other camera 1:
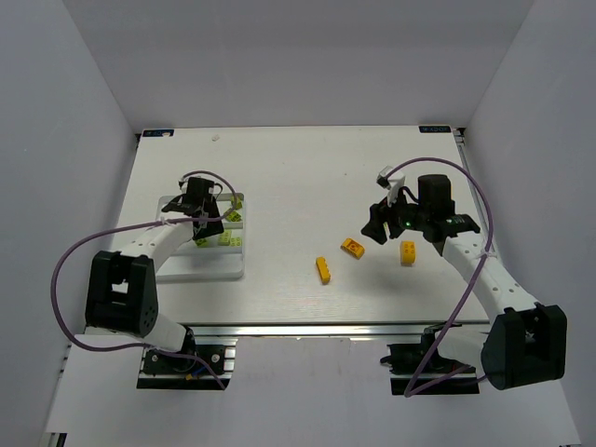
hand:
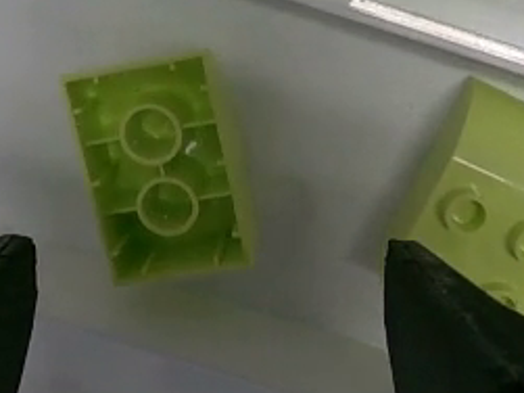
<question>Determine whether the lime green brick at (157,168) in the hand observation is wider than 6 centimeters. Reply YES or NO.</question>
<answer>NO</answer>
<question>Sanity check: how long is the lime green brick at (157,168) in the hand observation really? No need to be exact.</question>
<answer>5 centimeters</answer>
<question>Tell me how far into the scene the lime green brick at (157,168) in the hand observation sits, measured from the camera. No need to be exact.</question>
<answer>17 centimeters</answer>
